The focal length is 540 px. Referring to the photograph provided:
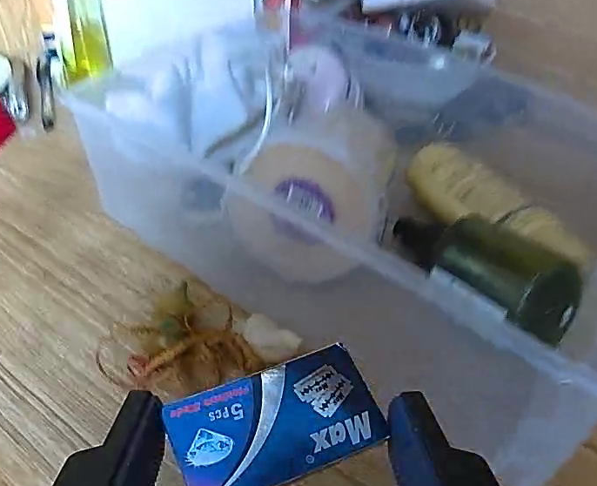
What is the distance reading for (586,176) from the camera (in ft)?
0.81

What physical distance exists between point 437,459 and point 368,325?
88 millimetres

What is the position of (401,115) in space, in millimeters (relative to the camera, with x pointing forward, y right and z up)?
(311, 62, 76)

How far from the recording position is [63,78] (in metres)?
0.41

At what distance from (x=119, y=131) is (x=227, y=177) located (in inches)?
2.57

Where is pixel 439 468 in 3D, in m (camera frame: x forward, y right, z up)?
(0.084, 0.025, -0.038)

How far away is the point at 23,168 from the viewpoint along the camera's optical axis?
1.056 ft

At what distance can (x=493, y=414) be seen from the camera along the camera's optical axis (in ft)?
0.50

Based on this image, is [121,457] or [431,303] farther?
[431,303]

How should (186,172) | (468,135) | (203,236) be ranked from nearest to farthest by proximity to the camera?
(186,172), (203,236), (468,135)

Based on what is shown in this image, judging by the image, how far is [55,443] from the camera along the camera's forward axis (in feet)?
0.60

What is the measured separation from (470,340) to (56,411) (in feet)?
0.52

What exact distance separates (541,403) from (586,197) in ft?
0.53

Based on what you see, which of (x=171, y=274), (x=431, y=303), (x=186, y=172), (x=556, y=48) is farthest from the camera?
(x=556, y=48)

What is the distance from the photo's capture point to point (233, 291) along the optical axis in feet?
0.76

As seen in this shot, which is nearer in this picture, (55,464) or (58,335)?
(55,464)

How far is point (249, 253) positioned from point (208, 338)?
0.04 m

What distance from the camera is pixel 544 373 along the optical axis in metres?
0.13

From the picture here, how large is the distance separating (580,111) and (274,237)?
0.546 ft

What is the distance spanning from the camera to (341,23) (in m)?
0.30

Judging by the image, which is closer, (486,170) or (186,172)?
(186,172)

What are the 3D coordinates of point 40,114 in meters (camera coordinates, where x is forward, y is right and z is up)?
(0.378, -0.200, 0.103)

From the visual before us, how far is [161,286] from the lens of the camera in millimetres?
246
